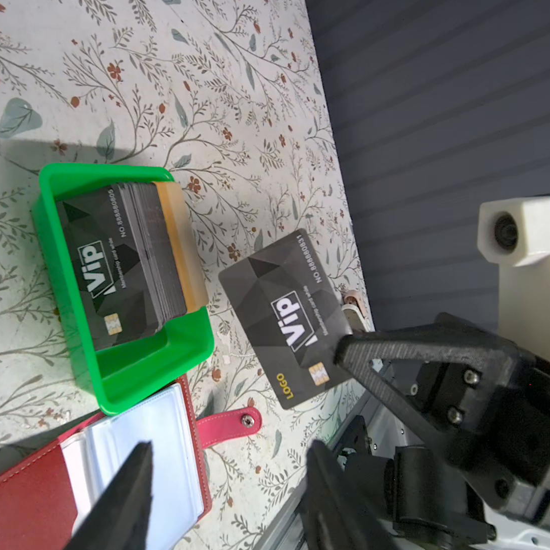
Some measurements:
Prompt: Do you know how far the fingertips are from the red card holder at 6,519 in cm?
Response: 13.6 cm

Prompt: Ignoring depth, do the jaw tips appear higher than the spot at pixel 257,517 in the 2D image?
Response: yes

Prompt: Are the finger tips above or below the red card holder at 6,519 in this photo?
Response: above

